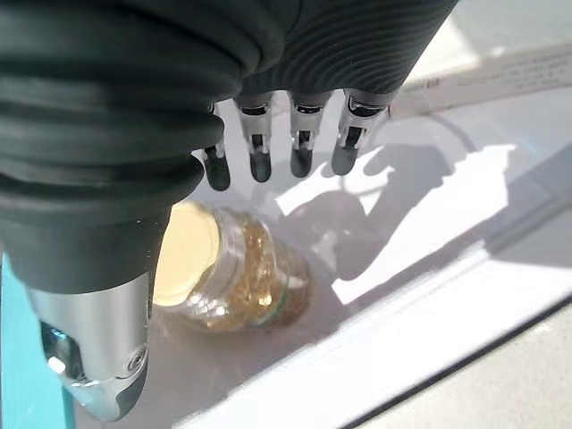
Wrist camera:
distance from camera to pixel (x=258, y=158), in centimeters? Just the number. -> 16.6
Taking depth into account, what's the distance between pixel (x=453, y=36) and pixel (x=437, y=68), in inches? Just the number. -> 0.9
